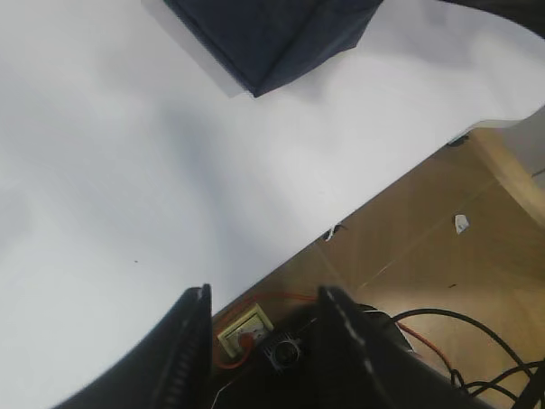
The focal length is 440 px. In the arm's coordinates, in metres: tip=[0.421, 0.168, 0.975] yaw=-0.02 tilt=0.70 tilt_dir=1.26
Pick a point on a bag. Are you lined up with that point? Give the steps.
Bag: pixel (274, 37)
Spot straight below the gripper: (194, 329)
Gap right in the picture ≈ 0.036 m
Gap up in the picture ≈ 0.184 m
Picture right, in the arm's axes = (cos(yaw), sin(yaw)) = (cos(-0.02), sin(-0.02)) = (1.000, -0.020)
Picture up, in the arm's axes = (-sin(yaw), cos(yaw)) = (0.020, 1.000)
Move = gap right × picture right + gap up × picture up = 0.036 × (1.000, -0.020) + 0.184 × (0.020, 1.000) = (0.040, 0.183) m
Goal = tip + move = (0.421, 0.168) + (0.040, 0.183) = (0.461, 0.351) m
Length of the move = √(0.040² + 0.183²) = 0.187 m
Lined up (within 0.02 m)? 0.187 ≥ 0.02, so no
